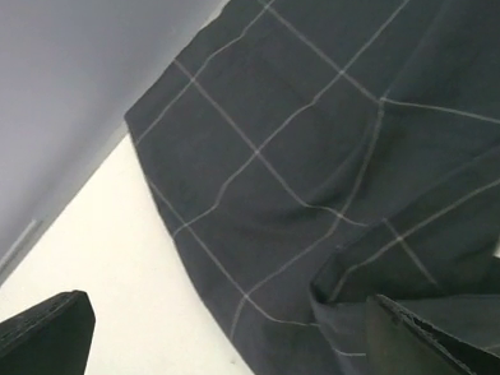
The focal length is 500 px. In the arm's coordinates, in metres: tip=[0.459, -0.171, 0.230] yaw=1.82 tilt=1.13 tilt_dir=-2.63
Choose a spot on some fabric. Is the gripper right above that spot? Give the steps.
Fabric: at (346, 139)
Where the gripper would land: (391, 317)
Error right in the image ~ -0.026 m
Error up in the image ~ 0.128 m
Image right, in the arm's axes = (cos(yaw), sin(yaw)) = (cos(1.82), sin(1.82)) = (-0.247, 0.969)
Image up, in the arm's axes = (-sin(yaw), cos(yaw)) = (-0.969, -0.247)
Move = error right * image right + error up * image up = -0.026 * (-0.247, 0.969) + 0.128 * (-0.969, -0.247) = (-0.118, -0.057) m
Target = tip + move = (0.459, -0.171) + (-0.118, -0.057) = (0.341, -0.228) m
Distance to move = sqrt((-0.118)**2 + (-0.057)**2) = 0.131 m
Lined up (within 0.02 m)? 0.131 >= 0.02, so no
